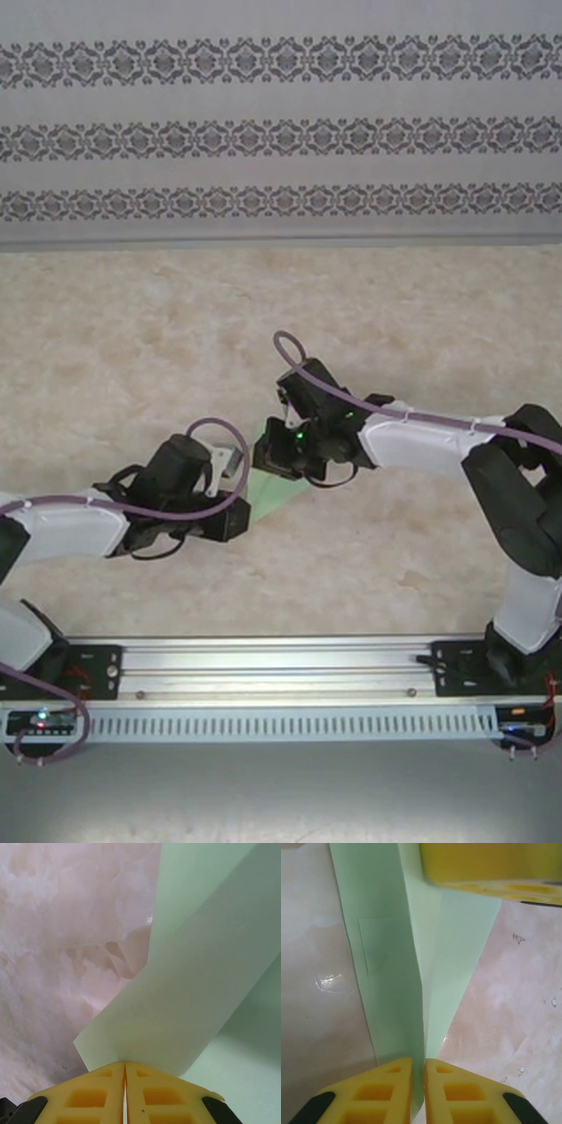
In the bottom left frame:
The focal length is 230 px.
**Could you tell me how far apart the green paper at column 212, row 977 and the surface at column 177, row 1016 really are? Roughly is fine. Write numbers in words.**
two centimetres

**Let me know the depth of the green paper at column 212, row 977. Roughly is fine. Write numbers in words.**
ten centimetres

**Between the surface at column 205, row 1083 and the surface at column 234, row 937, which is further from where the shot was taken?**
the surface at column 205, row 1083

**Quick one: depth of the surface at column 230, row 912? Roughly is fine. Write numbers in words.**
nine centimetres

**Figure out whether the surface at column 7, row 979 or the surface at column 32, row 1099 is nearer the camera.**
the surface at column 32, row 1099

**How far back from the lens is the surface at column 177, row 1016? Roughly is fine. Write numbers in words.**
ten centimetres

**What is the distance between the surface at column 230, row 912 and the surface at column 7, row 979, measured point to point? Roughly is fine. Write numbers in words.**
twenty centimetres

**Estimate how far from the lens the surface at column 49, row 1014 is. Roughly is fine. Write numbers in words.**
eighteen centimetres

